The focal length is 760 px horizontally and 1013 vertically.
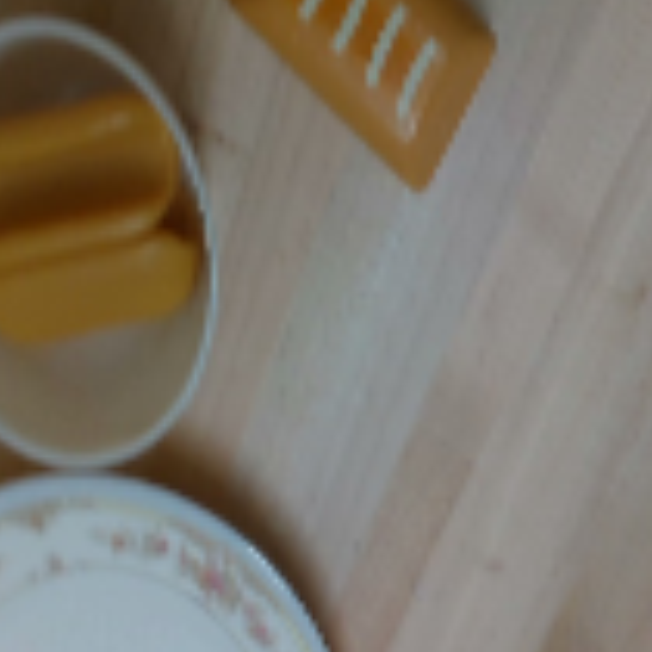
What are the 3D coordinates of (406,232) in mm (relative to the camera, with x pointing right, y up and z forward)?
(34, 29, 323)

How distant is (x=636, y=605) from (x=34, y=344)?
29.7 centimetres

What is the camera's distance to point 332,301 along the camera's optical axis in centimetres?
33.3

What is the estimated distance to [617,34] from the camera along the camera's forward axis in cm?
29.9

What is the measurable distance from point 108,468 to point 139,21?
6.03 inches

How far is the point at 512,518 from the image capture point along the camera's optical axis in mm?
367

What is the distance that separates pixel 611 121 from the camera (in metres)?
0.31

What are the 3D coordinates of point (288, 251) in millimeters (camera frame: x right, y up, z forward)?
(-16, 24, 326)

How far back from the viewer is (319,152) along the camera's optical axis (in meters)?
0.31

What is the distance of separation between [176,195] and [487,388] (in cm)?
15.0

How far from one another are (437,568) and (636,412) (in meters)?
0.11

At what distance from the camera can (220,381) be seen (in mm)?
345

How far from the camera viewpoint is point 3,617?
0.39 meters

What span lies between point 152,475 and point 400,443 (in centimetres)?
11.7

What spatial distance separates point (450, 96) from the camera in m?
0.29

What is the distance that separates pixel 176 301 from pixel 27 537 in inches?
5.12

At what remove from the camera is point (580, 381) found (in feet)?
1.13

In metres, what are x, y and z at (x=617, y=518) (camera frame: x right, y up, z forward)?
(0.137, -0.068, 0.367)
